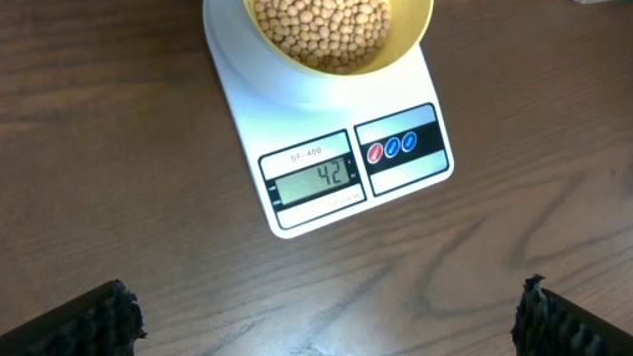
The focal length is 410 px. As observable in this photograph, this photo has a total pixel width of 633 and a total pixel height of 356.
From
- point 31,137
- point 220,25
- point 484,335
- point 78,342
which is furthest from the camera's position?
point 484,335

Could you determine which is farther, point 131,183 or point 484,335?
point 484,335

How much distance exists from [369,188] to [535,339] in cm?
21.2

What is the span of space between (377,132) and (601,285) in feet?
0.836

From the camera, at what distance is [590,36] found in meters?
0.366

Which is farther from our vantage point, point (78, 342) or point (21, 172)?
point (21, 172)

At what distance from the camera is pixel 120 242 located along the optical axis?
0.921 feet

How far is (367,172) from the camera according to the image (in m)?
0.299

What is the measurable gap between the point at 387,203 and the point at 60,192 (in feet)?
0.762

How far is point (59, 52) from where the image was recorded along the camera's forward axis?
279 mm

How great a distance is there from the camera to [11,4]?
0.275m

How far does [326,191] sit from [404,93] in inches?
3.72

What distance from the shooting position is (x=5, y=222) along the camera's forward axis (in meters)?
0.268

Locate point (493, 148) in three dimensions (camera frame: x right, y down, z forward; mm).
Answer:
(151, -25, 340)

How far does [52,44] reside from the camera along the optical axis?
27.8 cm

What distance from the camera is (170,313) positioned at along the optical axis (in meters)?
0.285

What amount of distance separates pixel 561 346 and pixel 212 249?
24.6 cm

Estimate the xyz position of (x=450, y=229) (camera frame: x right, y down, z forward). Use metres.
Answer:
(0.110, 0.042, 0.329)

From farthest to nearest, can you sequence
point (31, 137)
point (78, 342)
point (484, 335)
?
point (484, 335), point (31, 137), point (78, 342)

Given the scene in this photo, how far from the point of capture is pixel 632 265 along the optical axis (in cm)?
36.2

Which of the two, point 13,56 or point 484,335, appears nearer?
point 13,56

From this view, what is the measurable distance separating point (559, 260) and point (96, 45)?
1.336ft

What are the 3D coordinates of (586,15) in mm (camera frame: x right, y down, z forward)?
(256, -154, 367)
